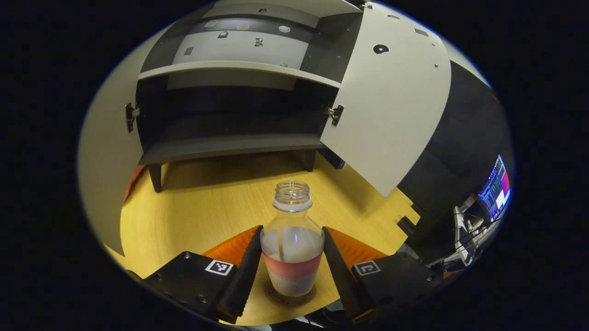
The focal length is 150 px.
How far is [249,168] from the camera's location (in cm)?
41.0

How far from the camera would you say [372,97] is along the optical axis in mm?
234

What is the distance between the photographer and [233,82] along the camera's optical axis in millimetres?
373

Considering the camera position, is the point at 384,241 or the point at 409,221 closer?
the point at 384,241

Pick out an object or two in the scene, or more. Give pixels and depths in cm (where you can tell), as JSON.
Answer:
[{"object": "cabinet", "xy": [229, 110], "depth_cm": 44.5}, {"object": "table", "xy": [202, 207], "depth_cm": 26.7}, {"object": "bottle", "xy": [291, 248], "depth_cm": 9.9}, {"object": "coaster", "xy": [290, 300]}, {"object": "monitor", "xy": [494, 191]}]

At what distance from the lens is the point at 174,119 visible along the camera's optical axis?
329 millimetres

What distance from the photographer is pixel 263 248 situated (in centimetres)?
10.8

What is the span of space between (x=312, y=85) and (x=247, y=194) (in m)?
0.41

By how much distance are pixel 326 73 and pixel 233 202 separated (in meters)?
0.46

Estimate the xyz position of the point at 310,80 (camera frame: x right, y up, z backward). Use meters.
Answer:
(0.035, 0.215, -0.265)

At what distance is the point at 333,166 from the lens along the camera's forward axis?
0.51 metres

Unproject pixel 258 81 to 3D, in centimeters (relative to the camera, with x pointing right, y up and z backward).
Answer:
(-12.0, 33.1, -40.8)

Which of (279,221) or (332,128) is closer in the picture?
(279,221)

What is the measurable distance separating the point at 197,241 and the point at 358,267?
275 millimetres

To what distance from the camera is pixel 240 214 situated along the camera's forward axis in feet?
0.93

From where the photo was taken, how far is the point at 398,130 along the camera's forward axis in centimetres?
20.6

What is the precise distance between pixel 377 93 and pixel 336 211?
32.6 cm

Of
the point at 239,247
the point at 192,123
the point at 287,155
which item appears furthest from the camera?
the point at 287,155
